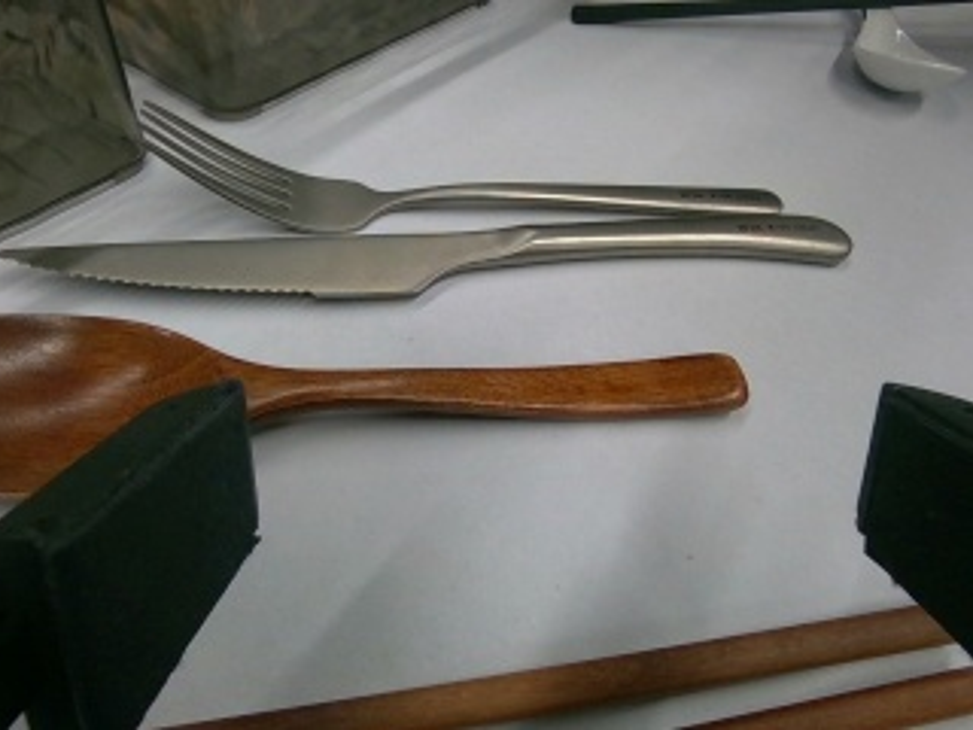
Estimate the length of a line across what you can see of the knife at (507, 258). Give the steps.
Real span ≈ 21.0 cm
Endpoints: (90, 277), (850, 244)
Span in pixels = √((850 − 90)² + (277 − 244)²) = 761 px
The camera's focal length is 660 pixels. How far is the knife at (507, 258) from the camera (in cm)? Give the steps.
Distance = focal length × real span ÷ span in pixels = 660 × 21.0 ÷ 761 = 18.2 cm
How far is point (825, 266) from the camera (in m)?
0.202
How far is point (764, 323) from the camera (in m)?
0.182
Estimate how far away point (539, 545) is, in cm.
13.2
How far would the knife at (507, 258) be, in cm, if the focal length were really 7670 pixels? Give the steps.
Distance = focal length × real span ÷ span in pixels = 7670 × 21.0 ÷ 761 = 211.7 cm
